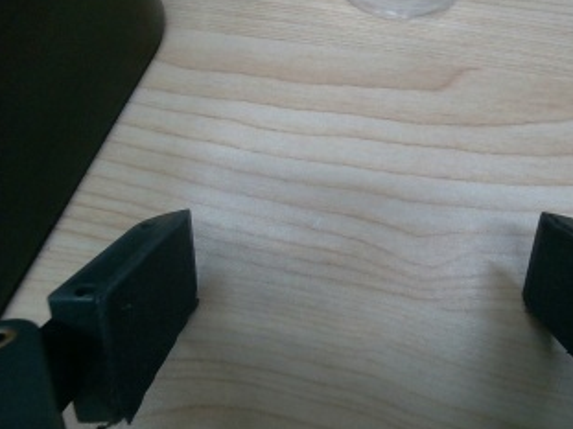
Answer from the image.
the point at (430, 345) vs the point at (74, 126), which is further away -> the point at (74, 126)
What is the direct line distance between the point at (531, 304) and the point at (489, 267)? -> approx. 1.3 cm
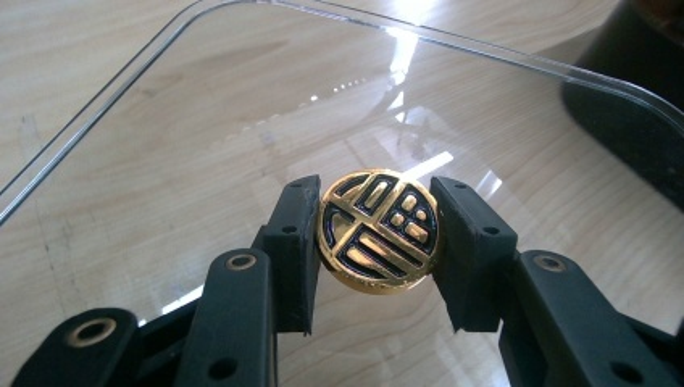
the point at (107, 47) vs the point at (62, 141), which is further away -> the point at (107, 47)
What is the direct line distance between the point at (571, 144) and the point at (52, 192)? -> approx. 27.7 cm
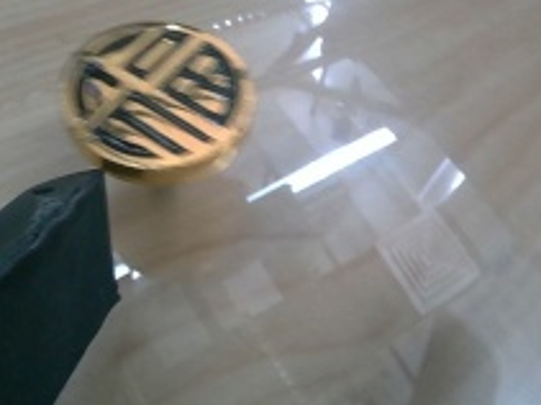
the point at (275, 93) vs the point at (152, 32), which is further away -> the point at (275, 93)
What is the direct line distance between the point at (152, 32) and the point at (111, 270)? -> approx. 4.4 cm
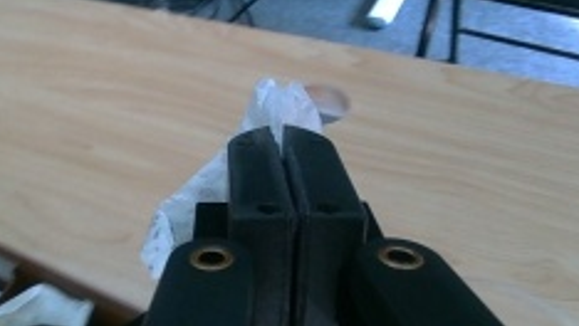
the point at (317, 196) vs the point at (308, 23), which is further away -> the point at (308, 23)
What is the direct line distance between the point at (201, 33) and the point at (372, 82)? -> approx. 16.9 cm
